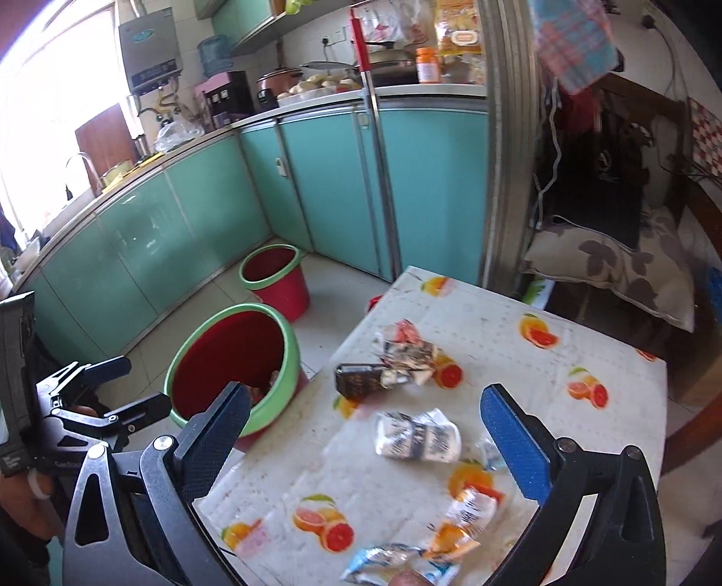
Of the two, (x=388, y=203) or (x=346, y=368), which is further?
(x=388, y=203)

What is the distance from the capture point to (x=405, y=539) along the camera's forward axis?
211mm

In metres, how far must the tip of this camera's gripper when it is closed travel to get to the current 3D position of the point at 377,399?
0.23

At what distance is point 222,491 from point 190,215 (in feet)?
4.34

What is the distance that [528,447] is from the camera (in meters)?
0.07

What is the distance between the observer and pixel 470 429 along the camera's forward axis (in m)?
0.29

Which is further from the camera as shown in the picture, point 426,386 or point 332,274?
point 332,274

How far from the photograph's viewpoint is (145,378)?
1000mm

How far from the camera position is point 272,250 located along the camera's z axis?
1.07 metres

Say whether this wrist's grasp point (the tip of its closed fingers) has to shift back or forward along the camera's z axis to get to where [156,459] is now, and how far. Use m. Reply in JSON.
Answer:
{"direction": "back", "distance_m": 0.075}

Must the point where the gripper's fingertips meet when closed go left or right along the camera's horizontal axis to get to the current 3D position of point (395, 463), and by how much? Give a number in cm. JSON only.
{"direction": "right", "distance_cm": 3.8}

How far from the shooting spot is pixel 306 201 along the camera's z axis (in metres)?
1.14

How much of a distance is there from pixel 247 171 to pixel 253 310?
1.20 meters

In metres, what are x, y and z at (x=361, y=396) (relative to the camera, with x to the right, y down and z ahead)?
(-0.001, 0.117, 0.343)

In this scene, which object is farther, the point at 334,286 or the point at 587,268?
the point at 334,286

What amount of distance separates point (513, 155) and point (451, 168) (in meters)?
0.33

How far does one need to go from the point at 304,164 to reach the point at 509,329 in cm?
95.4

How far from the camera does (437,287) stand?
18.18 inches

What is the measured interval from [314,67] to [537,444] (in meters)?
0.86

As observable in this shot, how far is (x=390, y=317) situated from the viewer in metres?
0.43

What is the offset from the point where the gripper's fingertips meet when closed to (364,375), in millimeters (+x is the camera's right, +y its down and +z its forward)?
(2, 47, 193)

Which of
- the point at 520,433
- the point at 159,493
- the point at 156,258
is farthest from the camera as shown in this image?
the point at 156,258

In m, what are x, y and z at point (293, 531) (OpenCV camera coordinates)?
(-0.077, 0.255, 0.229)

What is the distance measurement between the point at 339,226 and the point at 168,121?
4.546ft

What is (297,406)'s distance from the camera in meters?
0.35

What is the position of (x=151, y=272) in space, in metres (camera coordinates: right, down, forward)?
(-1.066, -0.166, 1.113)

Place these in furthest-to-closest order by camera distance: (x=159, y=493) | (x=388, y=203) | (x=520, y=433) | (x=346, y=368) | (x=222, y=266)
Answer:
(x=222, y=266) → (x=388, y=203) → (x=346, y=368) → (x=520, y=433) → (x=159, y=493)
